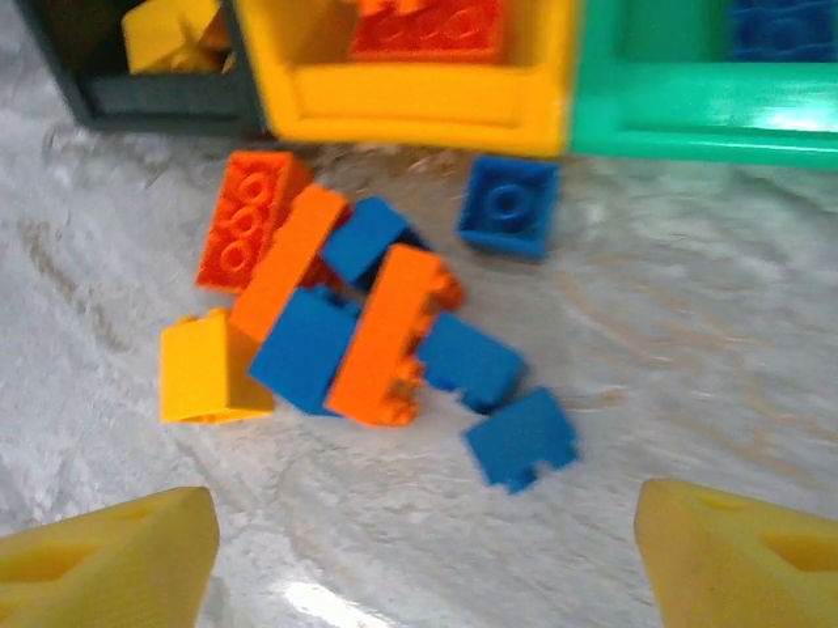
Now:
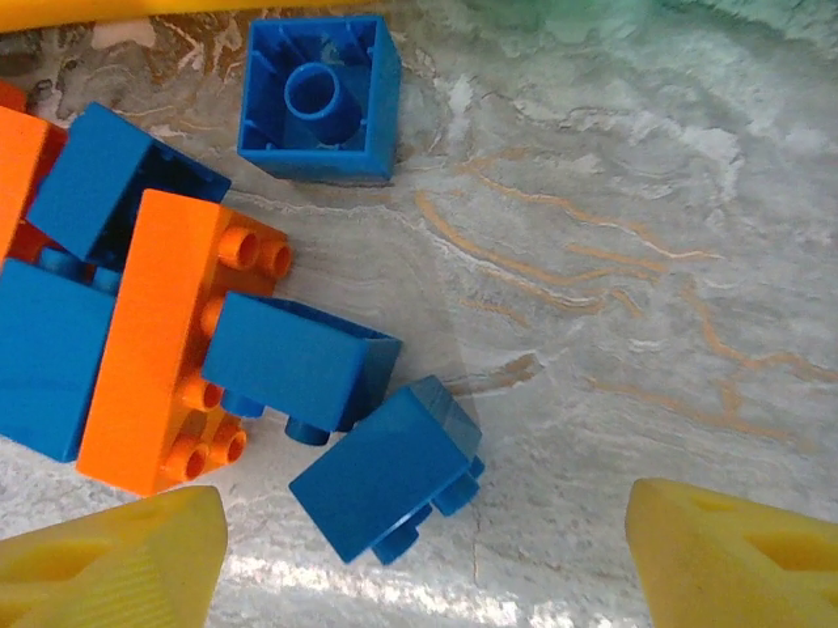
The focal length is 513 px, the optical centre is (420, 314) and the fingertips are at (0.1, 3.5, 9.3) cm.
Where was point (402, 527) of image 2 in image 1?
[525, 473]
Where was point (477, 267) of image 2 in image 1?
[592, 325]
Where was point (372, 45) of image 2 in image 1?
[548, 179]
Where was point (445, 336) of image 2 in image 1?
[564, 368]
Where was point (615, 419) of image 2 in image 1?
[674, 442]
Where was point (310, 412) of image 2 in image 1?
[482, 390]
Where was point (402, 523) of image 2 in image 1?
[526, 470]
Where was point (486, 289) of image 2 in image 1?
[597, 341]
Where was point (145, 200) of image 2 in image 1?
[396, 249]
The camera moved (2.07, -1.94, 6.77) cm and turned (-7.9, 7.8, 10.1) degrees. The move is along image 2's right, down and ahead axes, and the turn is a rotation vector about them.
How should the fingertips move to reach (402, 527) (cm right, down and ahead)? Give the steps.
Match in image 1: (525, 473)
Lens distortion: small
Without the rotation = (525, 473) rotated by (7.9, -7.8, -10.1) degrees = (471, 382)
Disparity in y = 382 - 527 = -145 px
Pixels from centre = 382 - 314 = 68 px
Depth = (focal length * move down - pixels from centre * move ahead) / disparity = (513 * (-1.94) - 68 * 6.77) / (-145) = (-995.22 - 460.36) / (-145) = -1455.58 / (-145) = 10.0 cm
Right of the camera = (x - centre x) * depth / focal length = (402 - 420) * 10.0 / 513 = -0.4 cm
Down from the camera = (y - centre y) * depth / focal length = (527 - 314) * 10.0 / 513 = 4.2 cm
From the fingertips = (right, down, depth) - fingertips = (-0.4, 4.2, 10.0) - (0.1, 3.5, 9.3) = (-0.5, 0.7, 0.7) cm
Between the fingers? yes
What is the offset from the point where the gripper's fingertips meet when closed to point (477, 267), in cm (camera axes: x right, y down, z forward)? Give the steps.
Match in image 1: (592, 325)
Lens distortion: small
Without the rotation = (592, 325) rotated by (7.9, -7.8, -10.1) degrees = (512, 231)
Disparity in y = 231 - 267 = -36 px
Pixels from centre = 231 - 314 = -83 px
Depth = (focal length * move down - pixels from centre * move ahead) / disparity = (513 * (-1.94) - (-83) * 6.77) / (-36) = (-995.22 - (-561.91)) / (-36) = -433.31 / (-36) = 12.0 cm
Right of the camera = (x - centre x) * depth / focal length = (477 - 420) * 12.0 / 513 = 1.3 cm
Down from the camera = (y - centre y) * depth / focal length = (267 - 314) * 12.0 / 513 = -1.1 cm
From the fingertips = (right, down, depth) - fingertips = (1.3, -1.1, 12.0) - (0.1, 3.5, 9.3) = (1.2, -4.6, 2.7) cm
Between the fingers? no
